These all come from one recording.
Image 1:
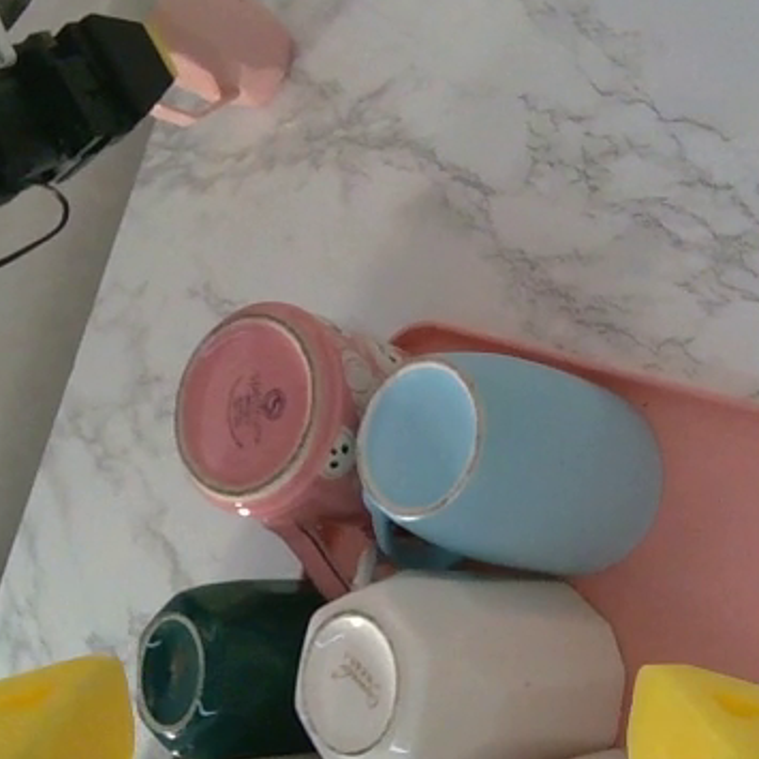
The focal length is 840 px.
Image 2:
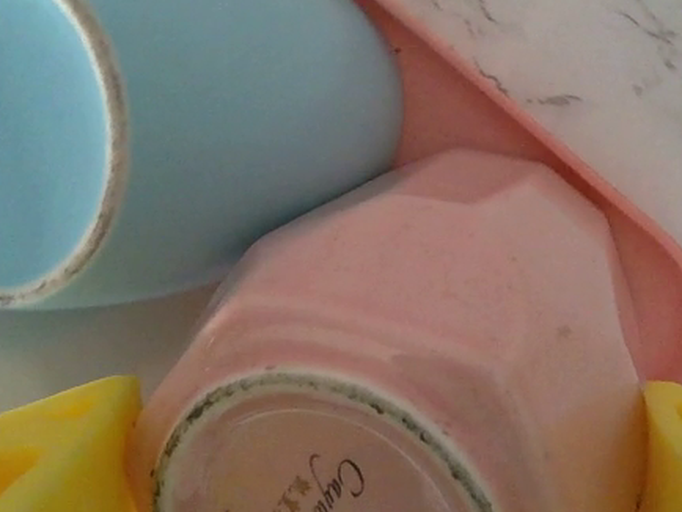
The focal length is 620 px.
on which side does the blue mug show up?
left
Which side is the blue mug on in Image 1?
right
